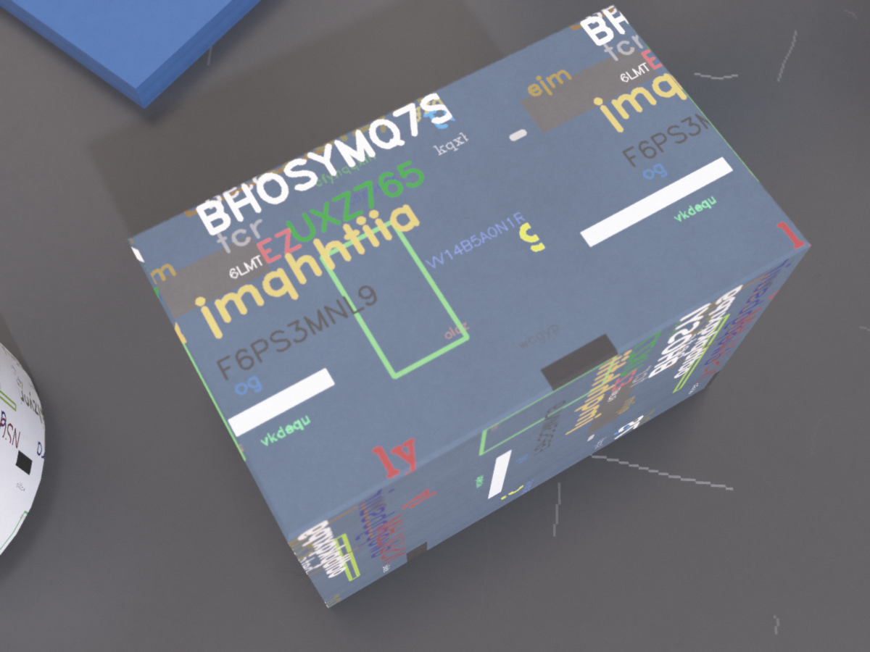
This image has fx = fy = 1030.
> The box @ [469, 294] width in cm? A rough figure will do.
11
